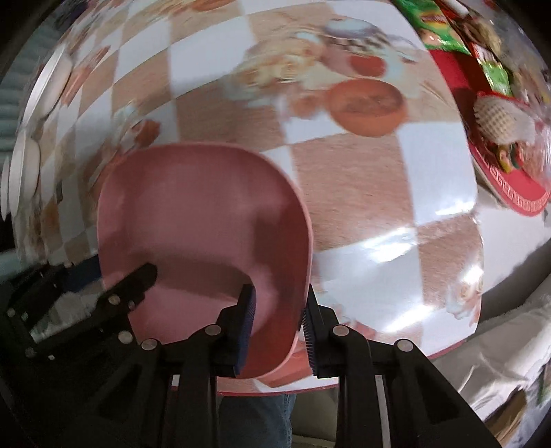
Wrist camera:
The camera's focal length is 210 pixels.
> Estimate the distance between the camera and the surface at (233, 282). Measure in cm. Use a full sentence.
From where the picture was taken, the surface at (233, 282) is about 13.7 centimeters away.
> What is the distance between the surface at (114, 228) and the surface at (158, 259), measured point to point, in cm? Use a full sentence.
The estimated distance from the surface at (158, 259) to the surface at (114, 228) is 4.6 centimeters.
> Estimate the true distance between the surface at (233, 282) and the surface at (427, 328). Measure in cm. Use a full sentence.
The estimated distance from the surface at (427, 328) to the surface at (233, 282) is 16.3 centimeters.
